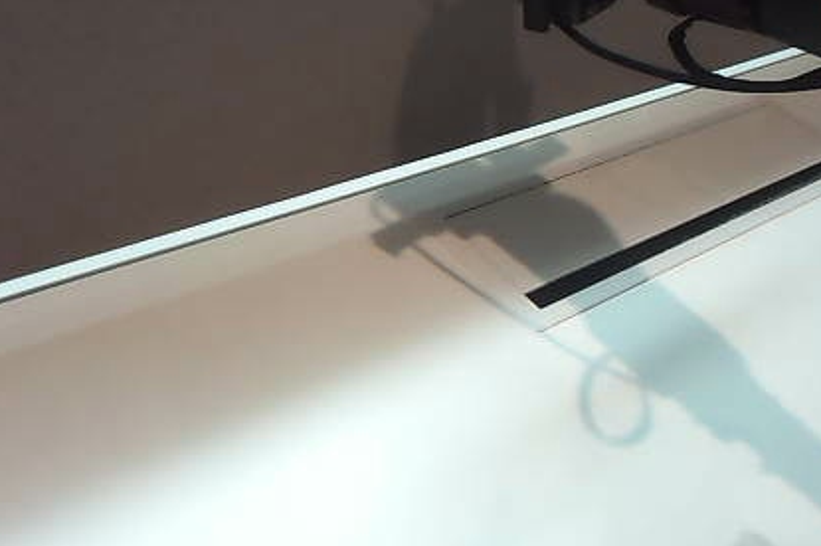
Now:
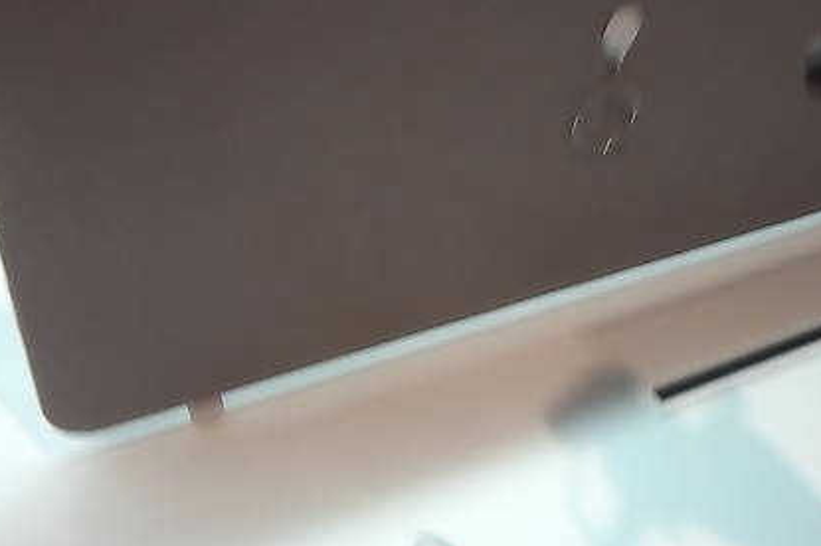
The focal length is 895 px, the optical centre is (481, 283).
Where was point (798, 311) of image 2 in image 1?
[691, 189]
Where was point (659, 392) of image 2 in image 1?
[534, 297]
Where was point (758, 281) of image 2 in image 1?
[642, 153]
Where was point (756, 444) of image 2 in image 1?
[661, 360]
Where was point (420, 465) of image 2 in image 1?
[198, 419]
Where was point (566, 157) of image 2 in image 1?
out of view
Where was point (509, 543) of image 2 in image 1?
[337, 529]
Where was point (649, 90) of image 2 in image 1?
out of view
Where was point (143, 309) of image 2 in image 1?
out of view
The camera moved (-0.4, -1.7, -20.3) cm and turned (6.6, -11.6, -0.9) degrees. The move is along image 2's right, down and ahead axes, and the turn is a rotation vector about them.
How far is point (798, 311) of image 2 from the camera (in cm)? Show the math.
Same point in image 1: (691, 189)
Lens distortion: small
With the camera's turn undone = (691, 189) rotated by (-6.6, 11.6, 0.9) degrees = (894, 295)
Shift in x = 894 - 798 = 96 px
Pixels from centre = 894 - 481 = 413 px
Depth = (focal length * move right - pixels from centre * move ahead) / shift = (895 * (-0.4) - 413 * (-20.3)) / 96 = (-358 - (-8383.9)) / 96 = 8025.9 / 96 = 83.6 cm
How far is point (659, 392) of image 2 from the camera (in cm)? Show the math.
Same point in image 1: (534, 297)
Lens distortion: small
With the camera's turn undone = (534, 297) rotated by (-6.6, 11.6, 0.9) degrees = (721, 406)
Shift in x = 721 - 659 = 62 px
Pixels from centre = 721 - 481 = 240 px
Depth = (focal length * move right - pixels from centre * move ahead) / shift = (895 * (-0.4) - 240 * (-20.3)) / 62 = (-358 - (-4872)) / 62 = 4514 / 62 = 72.8 cm
